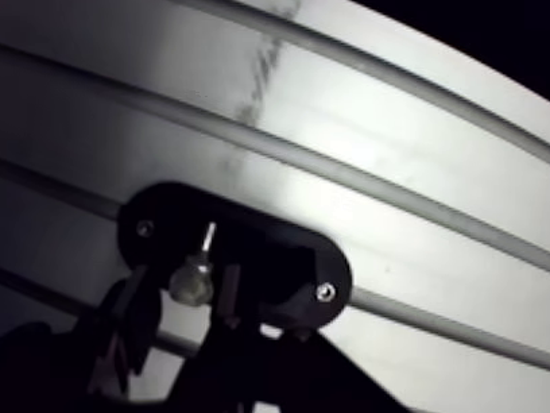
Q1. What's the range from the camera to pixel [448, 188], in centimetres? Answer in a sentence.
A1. The camera is separated from pixel [448, 188] by 22.9 cm.

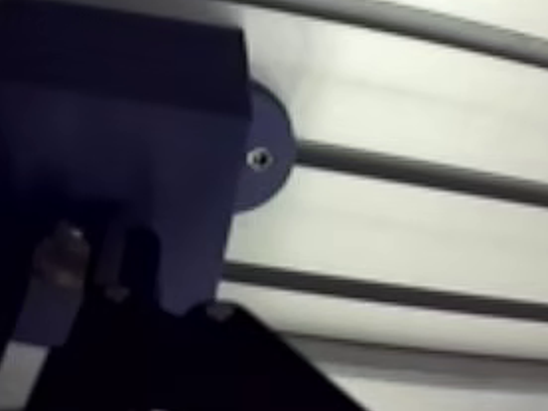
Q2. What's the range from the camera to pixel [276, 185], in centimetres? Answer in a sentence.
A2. The camera is separated from pixel [276, 185] by 23.8 cm.

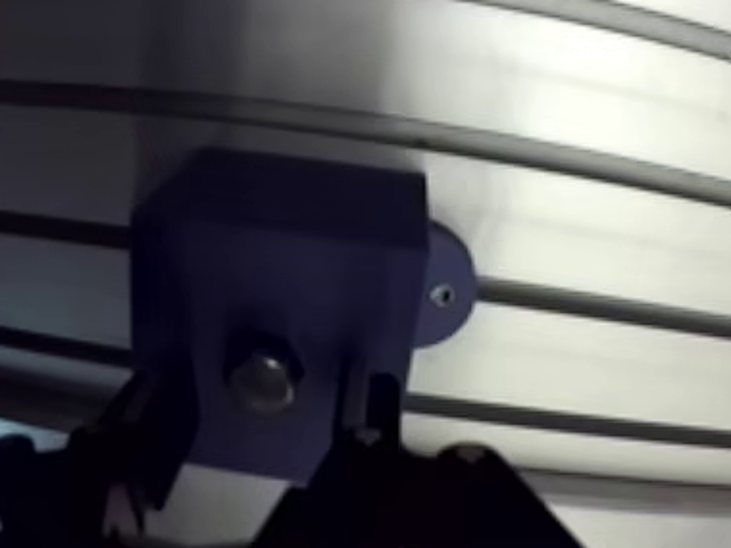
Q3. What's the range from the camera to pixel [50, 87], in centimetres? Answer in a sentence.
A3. The camera is separated from pixel [50, 87] by 23.8 cm.

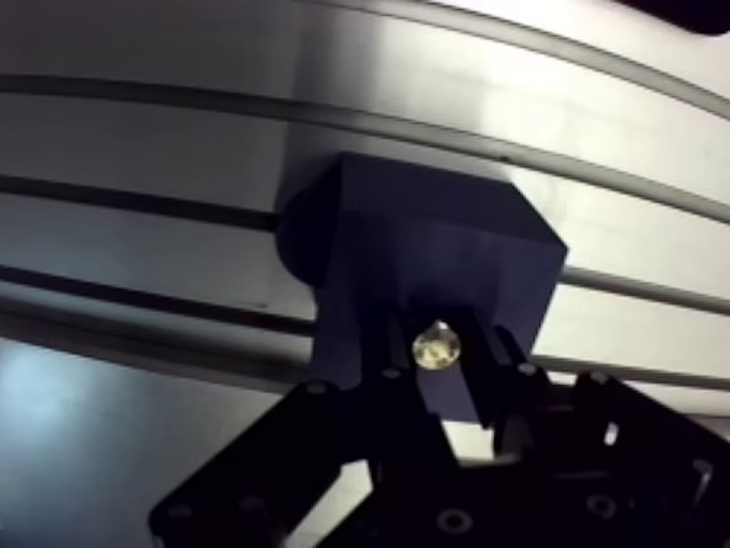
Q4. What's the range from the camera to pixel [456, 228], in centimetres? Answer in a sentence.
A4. The camera is separated from pixel [456, 228] by 16.8 cm.

